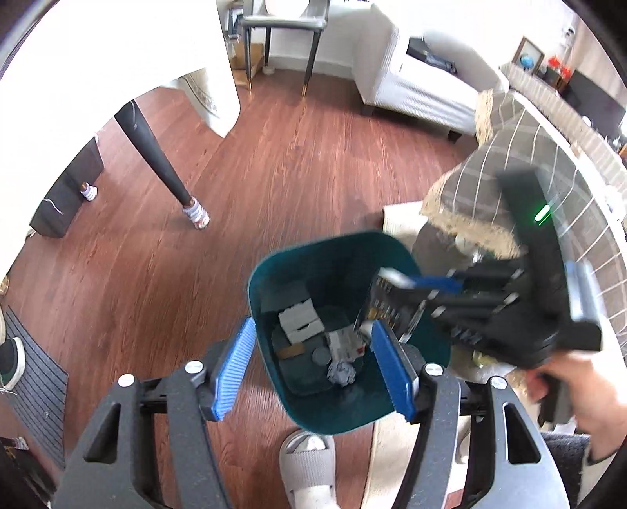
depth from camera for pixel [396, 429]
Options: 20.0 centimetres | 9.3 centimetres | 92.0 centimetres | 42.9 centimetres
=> 42.9 centimetres
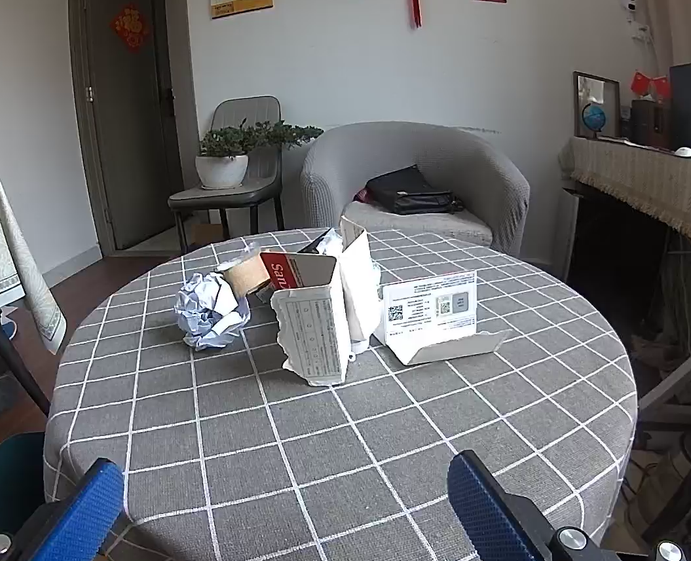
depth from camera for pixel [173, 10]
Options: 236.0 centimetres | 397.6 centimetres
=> 236.0 centimetres
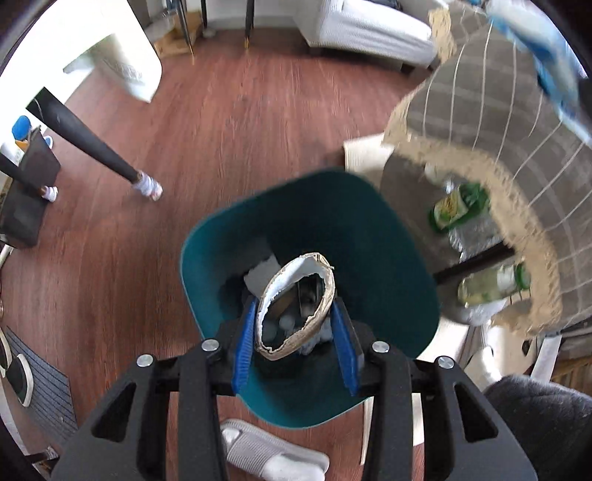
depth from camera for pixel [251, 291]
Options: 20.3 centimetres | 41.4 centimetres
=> 41.4 centimetres
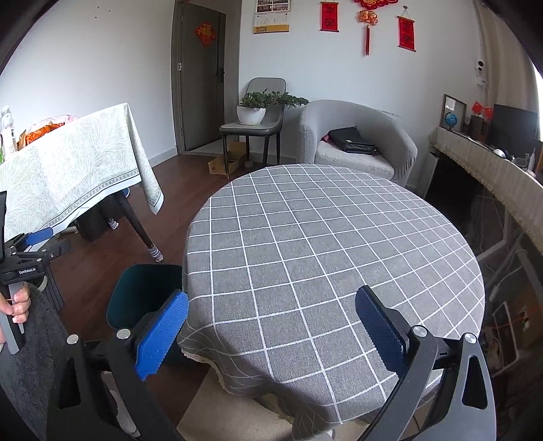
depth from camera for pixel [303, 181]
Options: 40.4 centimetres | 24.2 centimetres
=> 40.4 centimetres
